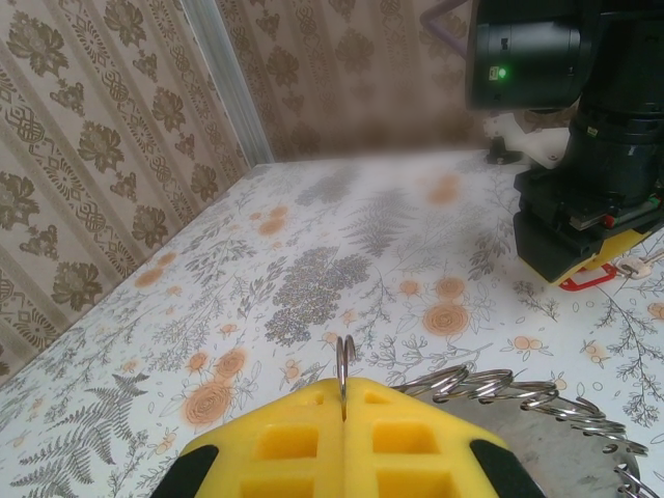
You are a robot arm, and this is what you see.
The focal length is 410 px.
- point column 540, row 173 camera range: 289 mm
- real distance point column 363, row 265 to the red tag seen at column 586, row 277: 214 mm
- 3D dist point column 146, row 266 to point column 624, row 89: 577 mm
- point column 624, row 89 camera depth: 221 mm
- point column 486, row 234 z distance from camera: 439 mm
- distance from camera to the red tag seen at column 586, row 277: 351 mm
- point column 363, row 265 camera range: 452 mm
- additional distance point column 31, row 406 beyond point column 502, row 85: 183 mm
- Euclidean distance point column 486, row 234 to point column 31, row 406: 505 mm
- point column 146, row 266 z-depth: 585 mm
